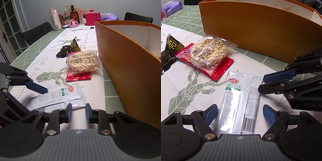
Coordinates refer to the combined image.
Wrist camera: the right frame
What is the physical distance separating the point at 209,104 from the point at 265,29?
0.171m

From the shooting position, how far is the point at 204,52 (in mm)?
184

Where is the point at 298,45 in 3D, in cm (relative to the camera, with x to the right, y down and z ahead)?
(11.1, -7.0, 16.8)

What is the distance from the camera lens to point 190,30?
30.2 cm

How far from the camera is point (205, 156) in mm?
39

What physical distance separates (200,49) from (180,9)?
2.249 feet

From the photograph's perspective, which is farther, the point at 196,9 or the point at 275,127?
the point at 196,9

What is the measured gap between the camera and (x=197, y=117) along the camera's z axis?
3.41 inches

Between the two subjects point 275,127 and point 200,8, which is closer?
point 275,127

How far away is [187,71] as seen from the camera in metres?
0.200

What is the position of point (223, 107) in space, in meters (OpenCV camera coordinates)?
(-0.029, 0.043, 0.156)

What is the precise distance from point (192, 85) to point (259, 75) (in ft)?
0.435

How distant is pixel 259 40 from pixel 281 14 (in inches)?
3.06

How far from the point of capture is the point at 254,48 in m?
0.224

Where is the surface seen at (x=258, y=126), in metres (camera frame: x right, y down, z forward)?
(0.026, 0.070, 0.145)

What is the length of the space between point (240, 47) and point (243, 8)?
0.102 m

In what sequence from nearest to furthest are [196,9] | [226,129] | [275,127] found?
[275,127]
[226,129]
[196,9]

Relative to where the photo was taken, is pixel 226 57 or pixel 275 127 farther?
pixel 226 57

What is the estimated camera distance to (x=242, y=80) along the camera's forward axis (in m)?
0.188

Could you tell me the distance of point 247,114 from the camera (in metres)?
0.150

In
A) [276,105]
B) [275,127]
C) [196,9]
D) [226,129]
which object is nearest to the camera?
[275,127]

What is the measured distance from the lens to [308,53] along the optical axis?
0.145 metres

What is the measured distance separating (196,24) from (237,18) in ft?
0.813
